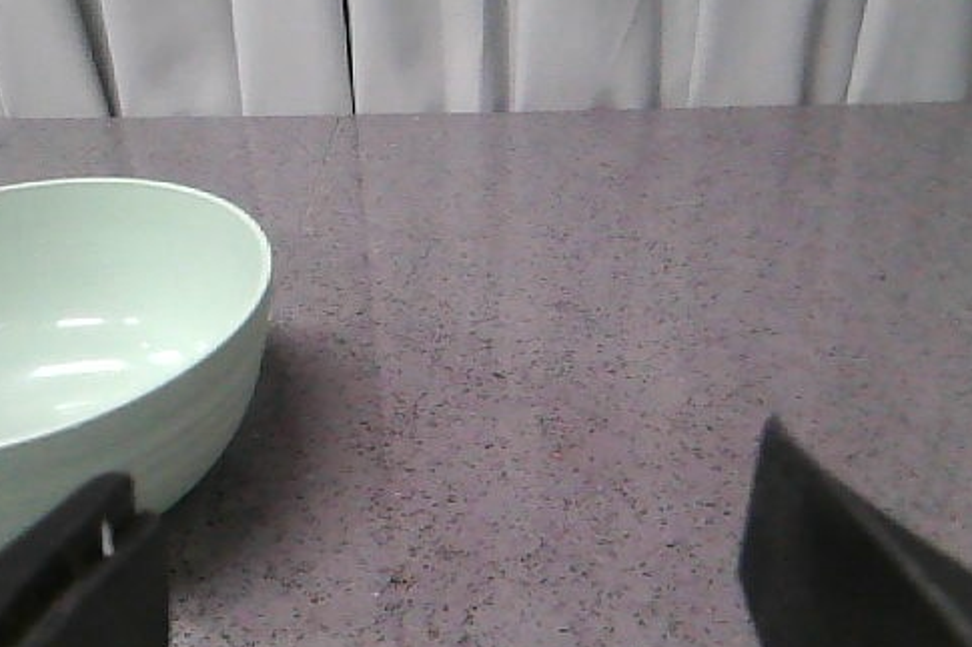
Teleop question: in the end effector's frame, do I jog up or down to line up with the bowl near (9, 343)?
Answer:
down
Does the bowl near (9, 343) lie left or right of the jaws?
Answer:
left
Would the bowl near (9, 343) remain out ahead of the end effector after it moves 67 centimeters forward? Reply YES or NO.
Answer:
NO
